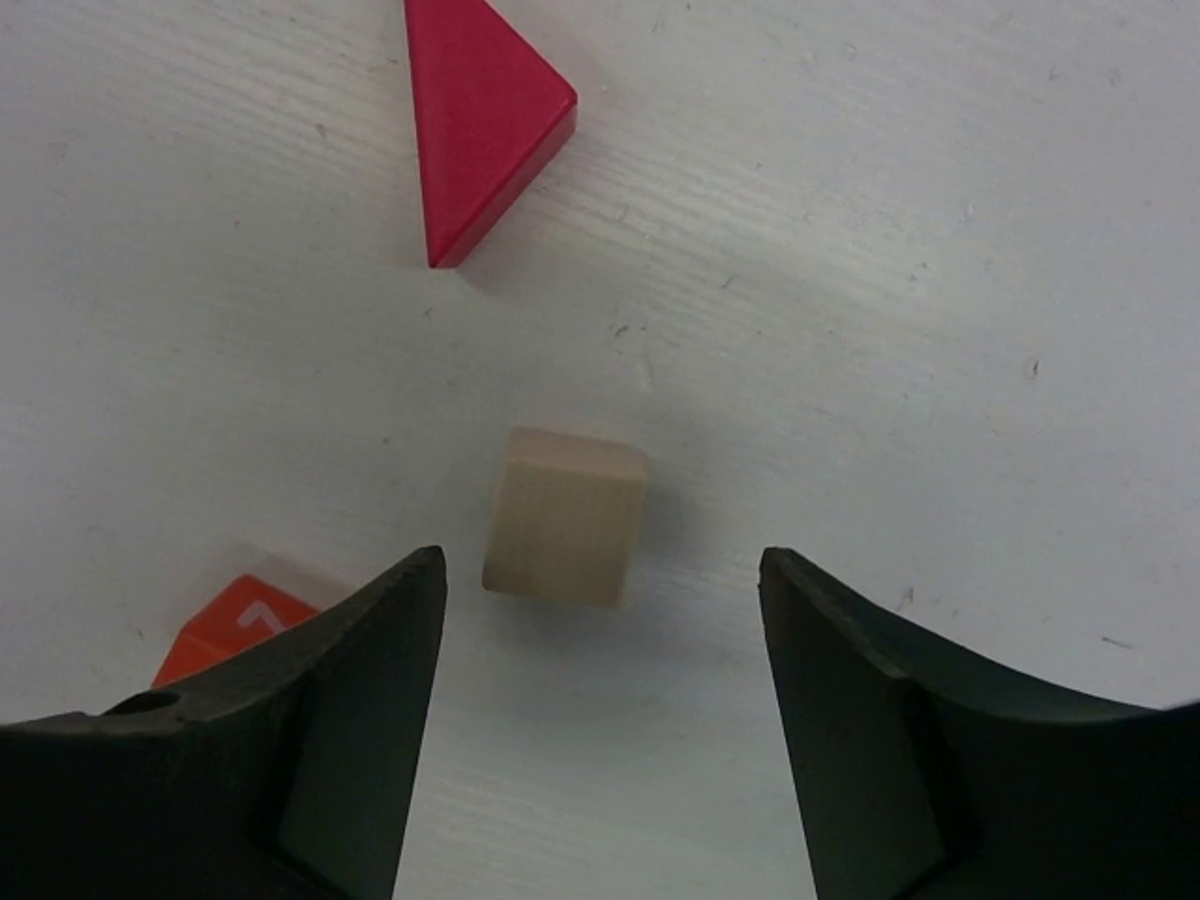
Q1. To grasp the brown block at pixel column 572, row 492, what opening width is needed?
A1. 2.8 centimeters

